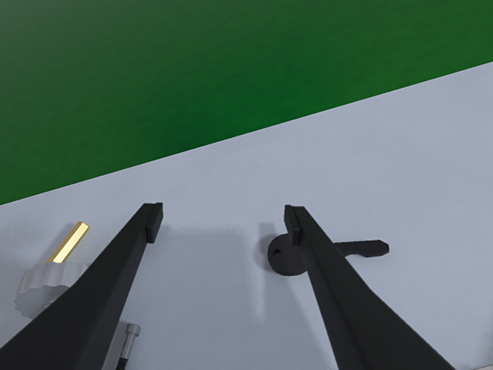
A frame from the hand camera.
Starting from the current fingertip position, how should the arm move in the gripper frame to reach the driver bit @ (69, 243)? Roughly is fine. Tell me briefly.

Go 8 centimeters left, 5 centimeters down and 6 centimeters forward.

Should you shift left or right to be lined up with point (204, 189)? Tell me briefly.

I'd say left.

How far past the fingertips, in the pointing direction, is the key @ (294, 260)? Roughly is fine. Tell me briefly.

Looks like 2 centimeters.

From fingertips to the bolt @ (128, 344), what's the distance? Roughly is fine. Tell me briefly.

The gap is 7 centimeters.

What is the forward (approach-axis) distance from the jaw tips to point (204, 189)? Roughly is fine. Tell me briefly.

About 8 centimeters, forward only.

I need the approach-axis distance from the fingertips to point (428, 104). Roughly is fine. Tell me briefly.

9 centimeters or so.

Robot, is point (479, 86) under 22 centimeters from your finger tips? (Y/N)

Y

